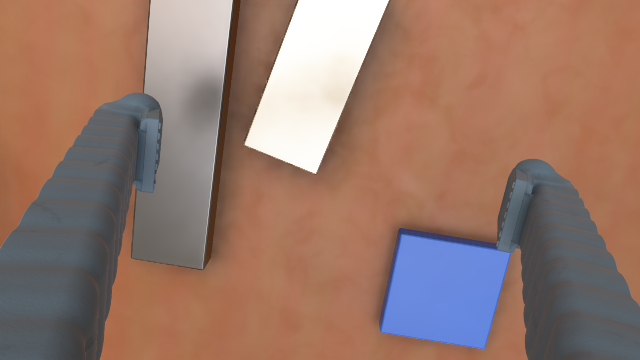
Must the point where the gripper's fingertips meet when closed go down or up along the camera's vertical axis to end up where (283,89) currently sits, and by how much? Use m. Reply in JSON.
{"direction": "up", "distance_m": 0.058}

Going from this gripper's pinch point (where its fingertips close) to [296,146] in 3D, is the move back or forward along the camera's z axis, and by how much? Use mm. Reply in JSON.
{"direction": "forward", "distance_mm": 93}

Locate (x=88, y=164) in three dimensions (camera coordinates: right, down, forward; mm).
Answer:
(-77, -5, 178)

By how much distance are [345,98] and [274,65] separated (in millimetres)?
56

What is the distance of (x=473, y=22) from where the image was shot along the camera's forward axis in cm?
39.7

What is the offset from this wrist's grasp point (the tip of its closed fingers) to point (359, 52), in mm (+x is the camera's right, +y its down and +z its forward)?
(21, -82, 74)

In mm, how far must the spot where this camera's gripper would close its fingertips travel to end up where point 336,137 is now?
123

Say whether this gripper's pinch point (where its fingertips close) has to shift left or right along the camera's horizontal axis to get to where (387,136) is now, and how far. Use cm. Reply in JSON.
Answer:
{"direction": "right", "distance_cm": 4.6}

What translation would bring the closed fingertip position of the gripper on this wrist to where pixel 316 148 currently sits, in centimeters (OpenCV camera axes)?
(-1.0, -1.6, 9.3)

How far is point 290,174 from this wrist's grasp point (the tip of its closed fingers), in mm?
133

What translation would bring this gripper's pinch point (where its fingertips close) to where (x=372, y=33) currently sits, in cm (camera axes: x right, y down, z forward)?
(2.9, -9.5, 7.0)

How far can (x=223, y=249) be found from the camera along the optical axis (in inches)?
17.76

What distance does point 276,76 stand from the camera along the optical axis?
38.3cm

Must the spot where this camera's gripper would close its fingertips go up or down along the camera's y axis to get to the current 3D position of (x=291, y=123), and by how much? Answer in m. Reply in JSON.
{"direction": "up", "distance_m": 0.034}

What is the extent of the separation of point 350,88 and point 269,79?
2.30 inches

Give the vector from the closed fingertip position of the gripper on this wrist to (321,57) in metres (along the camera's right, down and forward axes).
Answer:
(-0.006, -0.079, 0.076)

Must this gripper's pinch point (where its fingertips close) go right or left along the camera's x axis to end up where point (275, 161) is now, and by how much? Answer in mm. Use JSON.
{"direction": "left", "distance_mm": 43}

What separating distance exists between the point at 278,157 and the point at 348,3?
12.0 centimetres

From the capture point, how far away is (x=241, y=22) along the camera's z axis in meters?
0.403

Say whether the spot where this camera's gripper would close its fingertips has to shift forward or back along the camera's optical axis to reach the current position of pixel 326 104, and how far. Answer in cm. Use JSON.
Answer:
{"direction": "forward", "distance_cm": 8.4}
